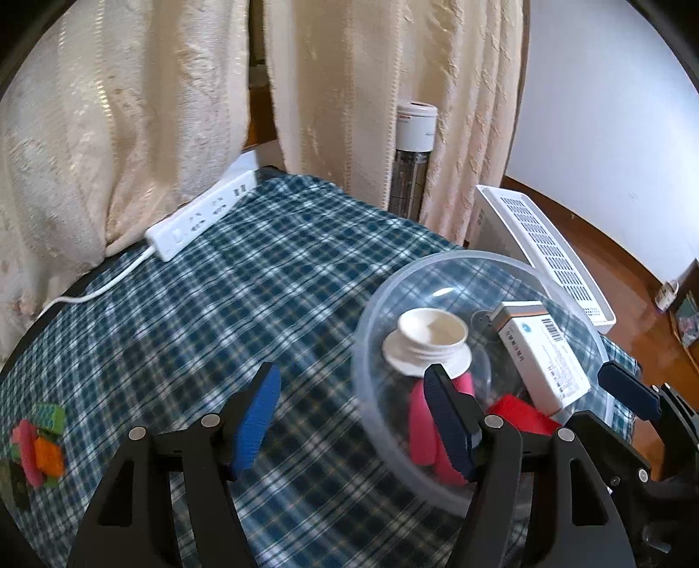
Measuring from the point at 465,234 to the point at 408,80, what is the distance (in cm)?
87.5

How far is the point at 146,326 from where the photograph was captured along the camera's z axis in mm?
219

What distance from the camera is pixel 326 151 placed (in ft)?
1.51

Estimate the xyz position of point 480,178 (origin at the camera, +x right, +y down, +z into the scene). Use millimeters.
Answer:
(610, -554, 1073)

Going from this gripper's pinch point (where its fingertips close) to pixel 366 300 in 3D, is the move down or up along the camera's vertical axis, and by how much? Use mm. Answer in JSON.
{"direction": "up", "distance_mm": 31}

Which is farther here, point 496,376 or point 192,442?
point 496,376

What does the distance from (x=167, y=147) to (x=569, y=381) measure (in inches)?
18.50

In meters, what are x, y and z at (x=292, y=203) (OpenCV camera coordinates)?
(-0.083, -0.133, 0.362)

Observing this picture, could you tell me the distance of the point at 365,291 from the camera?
0.25 metres

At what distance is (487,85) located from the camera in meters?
0.67

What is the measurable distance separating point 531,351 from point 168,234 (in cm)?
39.3

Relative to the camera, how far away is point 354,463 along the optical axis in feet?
0.50

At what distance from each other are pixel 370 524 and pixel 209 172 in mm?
387

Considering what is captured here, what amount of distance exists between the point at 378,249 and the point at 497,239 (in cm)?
53.1

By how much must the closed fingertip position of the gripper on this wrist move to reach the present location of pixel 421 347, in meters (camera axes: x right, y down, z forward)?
(0.045, -0.002, 0.036)

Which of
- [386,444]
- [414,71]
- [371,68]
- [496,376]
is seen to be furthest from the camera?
[414,71]

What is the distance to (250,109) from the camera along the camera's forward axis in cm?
36.3

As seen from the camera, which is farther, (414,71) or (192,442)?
(414,71)

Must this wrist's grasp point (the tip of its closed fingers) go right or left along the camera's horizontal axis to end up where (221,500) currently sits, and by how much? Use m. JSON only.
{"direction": "left", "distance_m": 0.030}

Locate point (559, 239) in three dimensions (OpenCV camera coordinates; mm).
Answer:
(562, -154, 553)

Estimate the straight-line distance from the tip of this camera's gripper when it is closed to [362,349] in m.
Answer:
0.04

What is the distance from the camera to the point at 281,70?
31.6cm

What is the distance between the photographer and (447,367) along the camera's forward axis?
16.7 centimetres

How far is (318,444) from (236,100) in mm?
375

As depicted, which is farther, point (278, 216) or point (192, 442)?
point (278, 216)

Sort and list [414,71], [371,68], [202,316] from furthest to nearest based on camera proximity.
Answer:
[414,71]
[371,68]
[202,316]

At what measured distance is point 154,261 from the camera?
0.29 meters
